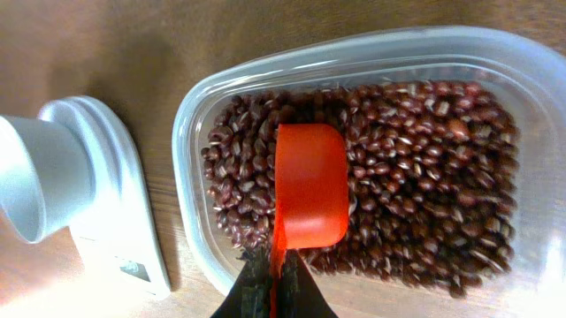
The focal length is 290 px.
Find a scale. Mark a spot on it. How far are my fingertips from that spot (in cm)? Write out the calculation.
Where the fingertips would meet: at (279, 263), depth ≈ 9.5 cm
Scale: at (112, 228), depth ≈ 30.2 cm
Forward = object depth − fingertip depth = 30.2 − 9.5 = 20.7 cm
Right of the fingertips ≈ -17.8 cm
Down from the fingertips ≈ 3.9 cm
Straight-line distance = √(forward² + right² + down²) = √(20.7² + (-17.8)² + 3.9²) = 27.6 cm
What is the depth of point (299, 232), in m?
0.100
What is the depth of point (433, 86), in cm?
10.4
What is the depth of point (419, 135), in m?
0.112
